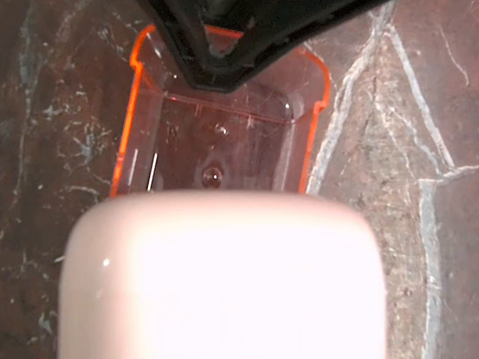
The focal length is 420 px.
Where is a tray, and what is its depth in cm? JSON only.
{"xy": [217, 136], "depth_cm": 14.6}
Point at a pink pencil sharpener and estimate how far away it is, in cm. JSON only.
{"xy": [220, 355], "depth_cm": 6.1}
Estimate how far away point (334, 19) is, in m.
0.090
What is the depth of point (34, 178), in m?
0.144
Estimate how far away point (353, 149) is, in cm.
14.5
